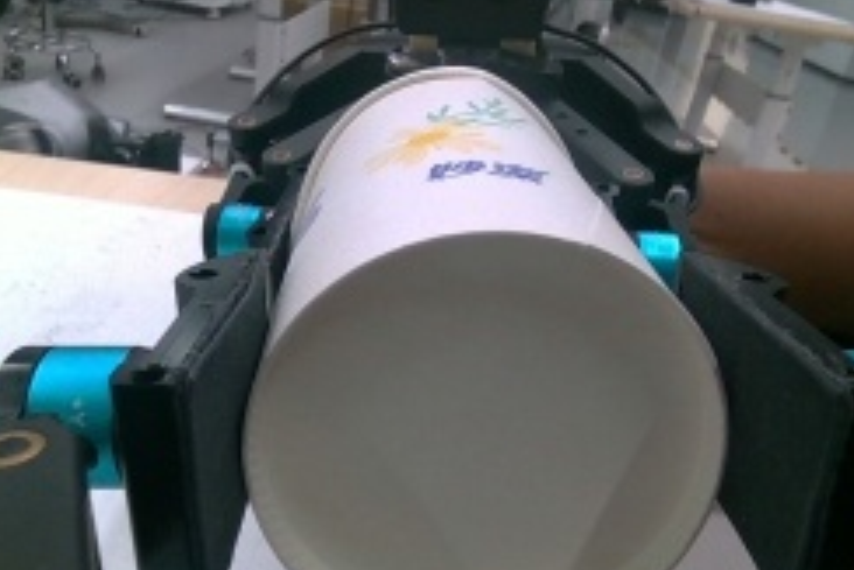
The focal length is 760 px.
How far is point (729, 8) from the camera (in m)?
2.526
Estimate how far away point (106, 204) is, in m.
0.495
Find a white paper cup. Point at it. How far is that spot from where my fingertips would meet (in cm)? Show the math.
Where the fingertips would meet: at (473, 342), depth ≈ 11.2 cm
White paper cup: at (481, 459), depth ≈ 8.2 cm
Forward = object depth - fingertip depth = 8.2 - 11.2 = -3.0 cm
Right of the fingertips ≈ -0.2 cm
Down from the fingertips ≈ 1.1 cm
Distance = √(forward² + right² + down²) = √((-3.0)² + (-0.2)² + 1.1²) = 3.2 cm
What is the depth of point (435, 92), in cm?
15.1
